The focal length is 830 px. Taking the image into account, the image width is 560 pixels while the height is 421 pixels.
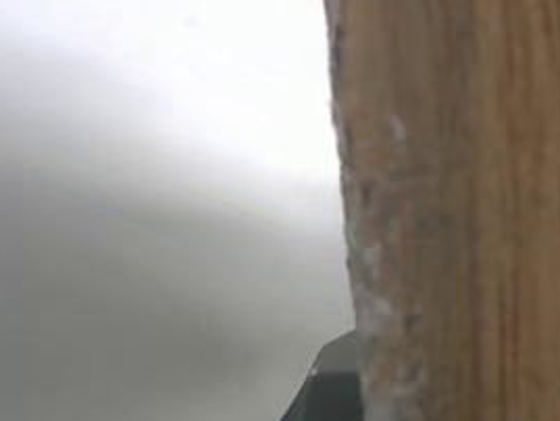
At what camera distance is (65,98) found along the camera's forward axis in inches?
8.35

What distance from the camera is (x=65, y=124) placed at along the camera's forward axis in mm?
209

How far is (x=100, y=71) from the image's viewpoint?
0.222 metres

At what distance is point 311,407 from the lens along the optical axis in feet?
0.247

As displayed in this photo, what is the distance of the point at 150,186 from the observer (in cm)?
21.9

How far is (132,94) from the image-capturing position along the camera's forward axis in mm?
227

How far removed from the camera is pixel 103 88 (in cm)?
22.1

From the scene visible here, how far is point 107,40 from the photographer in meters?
0.228

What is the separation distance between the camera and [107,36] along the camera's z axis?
229 millimetres
